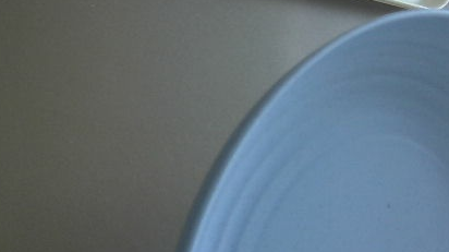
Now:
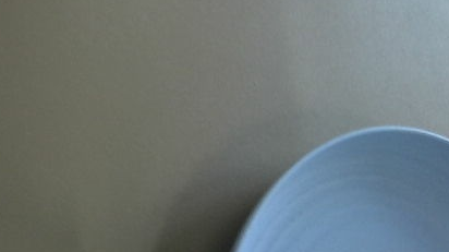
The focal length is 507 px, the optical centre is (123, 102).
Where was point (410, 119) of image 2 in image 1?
hidden
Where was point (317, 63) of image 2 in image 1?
hidden
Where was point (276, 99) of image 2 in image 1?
hidden
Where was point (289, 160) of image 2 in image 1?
hidden
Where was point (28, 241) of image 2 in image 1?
[69, 232]
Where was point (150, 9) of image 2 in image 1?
[187, 49]
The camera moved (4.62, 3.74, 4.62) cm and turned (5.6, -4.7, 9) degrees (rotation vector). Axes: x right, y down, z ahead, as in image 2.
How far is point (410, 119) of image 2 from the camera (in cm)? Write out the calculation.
Same point in image 1: hidden, so can't triangulate
Depth ~ 29.7 cm
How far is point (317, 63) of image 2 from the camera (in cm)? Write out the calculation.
Same point in image 1: hidden, so can't triangulate
Depth ~ 28.3 cm
